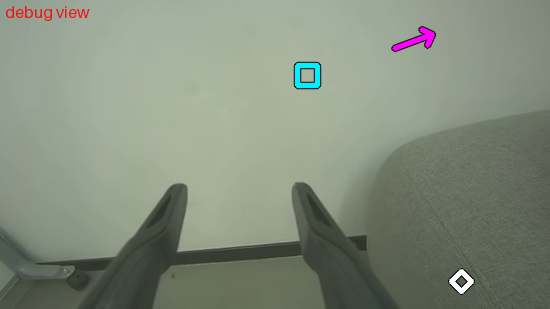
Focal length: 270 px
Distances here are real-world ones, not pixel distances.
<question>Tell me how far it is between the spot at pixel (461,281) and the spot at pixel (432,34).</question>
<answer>around 33.2 centimetres</answer>
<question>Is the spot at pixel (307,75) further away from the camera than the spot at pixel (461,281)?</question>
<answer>yes</answer>
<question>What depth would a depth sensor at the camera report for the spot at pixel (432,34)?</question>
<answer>around 40.7 centimetres</answer>
